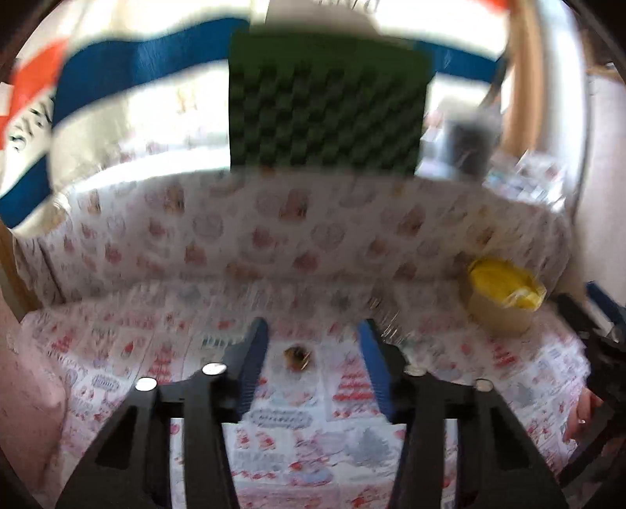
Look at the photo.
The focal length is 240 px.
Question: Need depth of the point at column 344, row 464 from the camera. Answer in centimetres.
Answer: 12.0cm

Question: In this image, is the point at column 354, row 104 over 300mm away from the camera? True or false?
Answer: false

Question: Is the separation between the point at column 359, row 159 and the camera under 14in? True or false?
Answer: true

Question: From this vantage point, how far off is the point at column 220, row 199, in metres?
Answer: 0.225m

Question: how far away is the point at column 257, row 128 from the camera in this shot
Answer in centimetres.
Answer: 17.0cm

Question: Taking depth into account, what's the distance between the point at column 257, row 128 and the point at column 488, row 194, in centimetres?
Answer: 27.1cm

